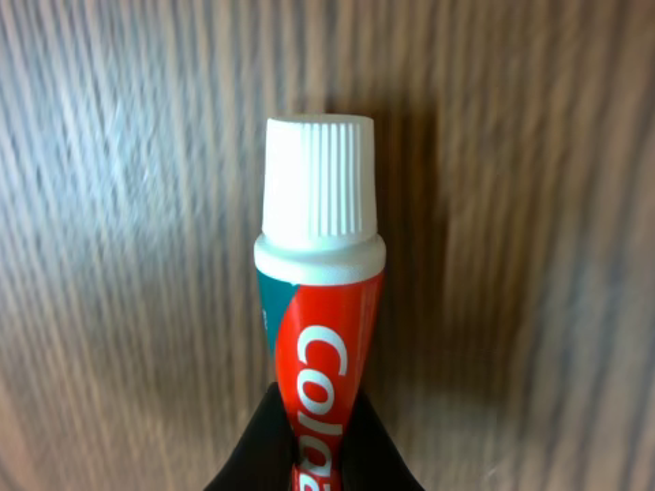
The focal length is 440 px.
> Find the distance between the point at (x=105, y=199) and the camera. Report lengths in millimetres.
90
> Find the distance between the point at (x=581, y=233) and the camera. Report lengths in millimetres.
79
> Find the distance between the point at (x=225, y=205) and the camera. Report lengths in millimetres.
87
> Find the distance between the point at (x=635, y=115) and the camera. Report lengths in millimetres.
71
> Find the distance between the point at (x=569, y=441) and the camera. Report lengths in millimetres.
95
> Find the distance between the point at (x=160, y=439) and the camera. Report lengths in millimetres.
112
